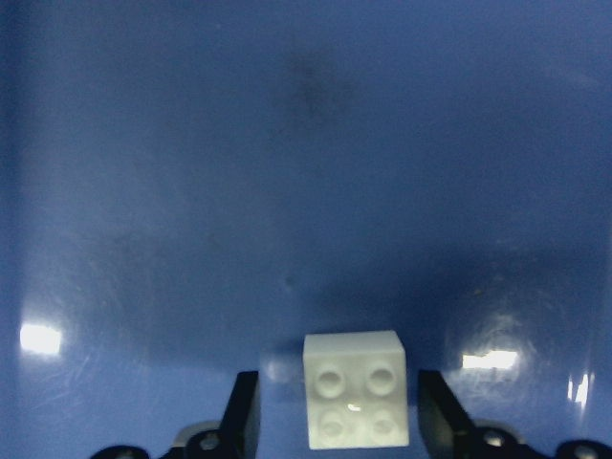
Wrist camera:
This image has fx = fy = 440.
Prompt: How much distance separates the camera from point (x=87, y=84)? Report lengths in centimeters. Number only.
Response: 15.4

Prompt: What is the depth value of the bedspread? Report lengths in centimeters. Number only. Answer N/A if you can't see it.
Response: N/A

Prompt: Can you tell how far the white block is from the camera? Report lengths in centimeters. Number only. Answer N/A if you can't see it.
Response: 14.2

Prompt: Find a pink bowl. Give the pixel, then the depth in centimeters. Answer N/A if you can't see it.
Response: N/A

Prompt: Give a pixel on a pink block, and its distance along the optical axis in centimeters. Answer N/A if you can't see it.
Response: N/A

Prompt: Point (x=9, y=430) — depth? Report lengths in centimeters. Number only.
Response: 16.8

